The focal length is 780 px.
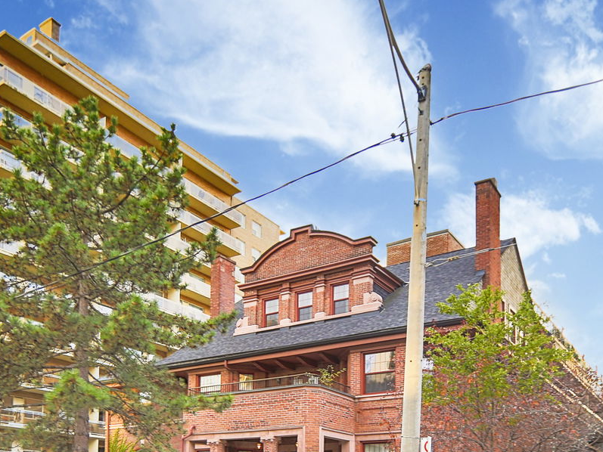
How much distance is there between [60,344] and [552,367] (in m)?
14.3

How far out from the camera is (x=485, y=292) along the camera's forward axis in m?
23.1

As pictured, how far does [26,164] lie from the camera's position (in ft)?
61.9

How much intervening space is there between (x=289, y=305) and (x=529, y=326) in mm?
12708

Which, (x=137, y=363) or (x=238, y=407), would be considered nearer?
(x=137, y=363)

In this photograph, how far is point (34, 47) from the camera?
2387 inches

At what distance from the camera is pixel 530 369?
22012mm

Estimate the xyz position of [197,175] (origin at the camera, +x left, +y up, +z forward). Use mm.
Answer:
(9699, 4618, 72799)

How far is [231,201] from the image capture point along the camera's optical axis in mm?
78945

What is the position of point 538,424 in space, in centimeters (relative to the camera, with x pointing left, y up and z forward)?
(-693, -582, 2259)

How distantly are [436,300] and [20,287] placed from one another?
15315mm

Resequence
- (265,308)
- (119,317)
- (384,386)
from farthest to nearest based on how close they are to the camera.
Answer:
(265,308), (384,386), (119,317)

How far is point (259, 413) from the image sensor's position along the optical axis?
28.0 meters

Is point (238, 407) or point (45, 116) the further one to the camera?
point (45, 116)

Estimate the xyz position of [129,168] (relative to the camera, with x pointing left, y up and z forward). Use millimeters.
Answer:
(4231, 1412, 19313)

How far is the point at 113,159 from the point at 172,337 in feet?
15.2

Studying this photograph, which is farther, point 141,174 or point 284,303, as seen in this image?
point 284,303

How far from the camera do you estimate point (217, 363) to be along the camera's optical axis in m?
33.1

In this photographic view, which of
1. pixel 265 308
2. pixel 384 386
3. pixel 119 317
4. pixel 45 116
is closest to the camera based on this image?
pixel 119 317

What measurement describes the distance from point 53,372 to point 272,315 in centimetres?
1576

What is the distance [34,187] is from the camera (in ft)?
61.1

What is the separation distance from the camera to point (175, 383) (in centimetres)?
1957

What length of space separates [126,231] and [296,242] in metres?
15.9
